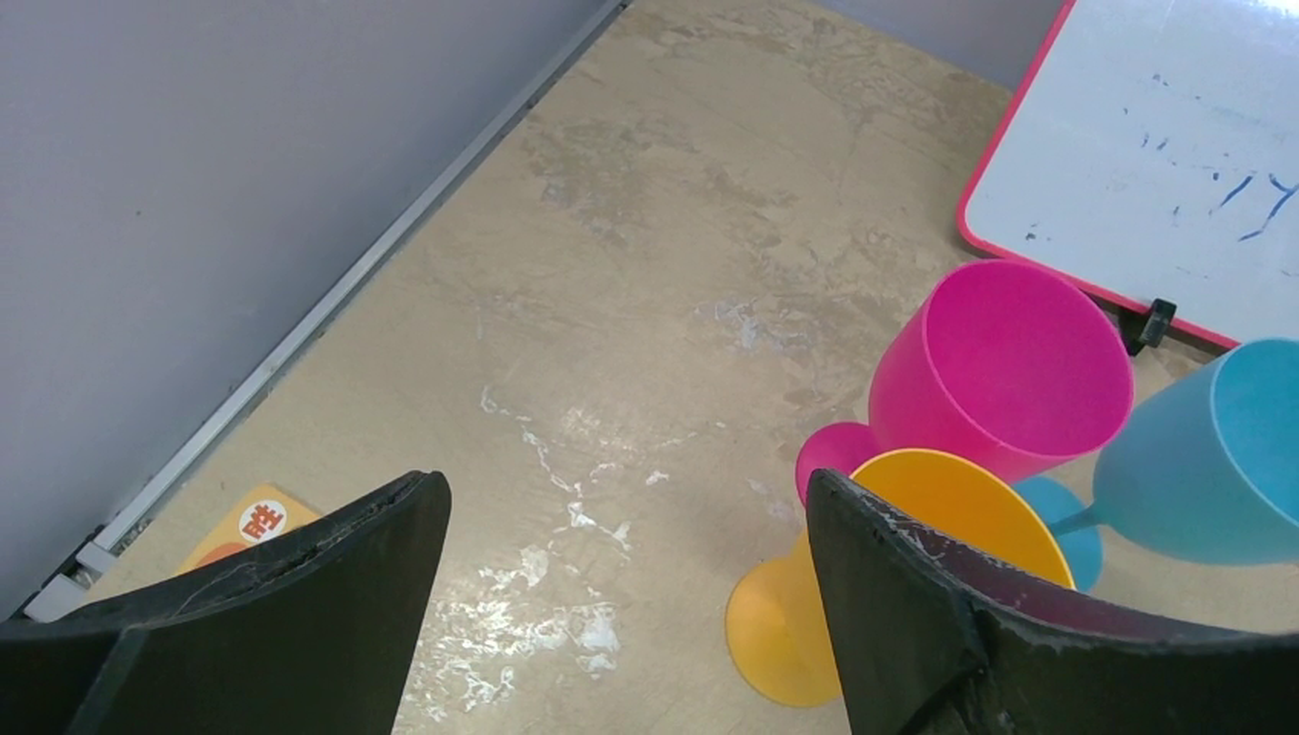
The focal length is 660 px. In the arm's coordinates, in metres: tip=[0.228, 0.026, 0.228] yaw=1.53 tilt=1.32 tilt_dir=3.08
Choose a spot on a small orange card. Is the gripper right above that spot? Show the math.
Small orange card: pixel (268, 513)
Going straight down, the gripper lands at: (598, 620)
Error right in the picture ≈ -0.172 m
Error up in the picture ≈ 0.046 m
Picture right, in the arm's axes = (cos(yaw), sin(yaw)) = (cos(1.53), sin(1.53)) = (0.041, 0.999)
Picture up, in the arm's axes = (-sin(yaw), cos(yaw)) = (-0.999, 0.041)
Move = error right · picture right + error up · picture up = -0.172 · (0.041, 0.999) + 0.046 · (-0.999, 0.041) = (-0.053, -0.170) m
New position = tip + move = (0.228, 0.026) + (-0.053, -0.170) = (0.175, -0.144) m
Distance to move = √((-0.053)² + (-0.170)²) = 0.178 m
Lined up (within 0.02 m)? 0.178 ≥ 0.02, so no
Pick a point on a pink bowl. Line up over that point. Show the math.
Pink bowl: pixel (1004, 374)
Going straight down, the gripper lands at: (598, 620)
Error right in the picture ≈ 0.175 m
Error up in the picture ≈ 0.092 m
Picture right, in the arm's axes = (cos(yaw), sin(yaw)) = (cos(1.53), sin(1.53)) = (0.041, 0.999)
Picture up, in the arm's axes = (-sin(yaw), cos(yaw)) = (-0.999, 0.041)
Move = error right · picture right + error up · picture up = 0.175 · (0.041, 0.999) + 0.092 · (-0.999, 0.041) = (-0.085, 0.179) m
New position = tip + move = (0.228, 0.026) + (-0.085, 0.179) = (0.143, 0.205) m
Distance to move = √((-0.085)² + 0.179²) = 0.198 m
Already lined up (within 0.02 m)? 0.198 ≥ 0.02, so no
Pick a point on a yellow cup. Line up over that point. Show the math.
Yellow cup: pixel (932, 483)
Going straight down, the gripper lands at: (598, 620)
Error right in the picture ≈ 0.111 m
Error up in the picture ≈ 0.027 m
Picture right, in the arm's axes = (cos(yaw), sin(yaw)) = (cos(1.53), sin(1.53)) = (0.041, 0.999)
Picture up, in the arm's axes = (-sin(yaw), cos(yaw)) = (-0.999, 0.041)
Move = error right · picture right + error up · picture up = 0.111 · (0.041, 0.999) + 0.027 · (-0.999, 0.041) = (-0.022, 0.112) m
New position = tip + move = (0.228, 0.026) + (-0.022, 0.112) = (0.206, 0.138) m
Distance to move = √((-0.022)² + 0.112²) = 0.114 m
Already lined up (within 0.02 m)? 0.114 ≥ 0.02, so no
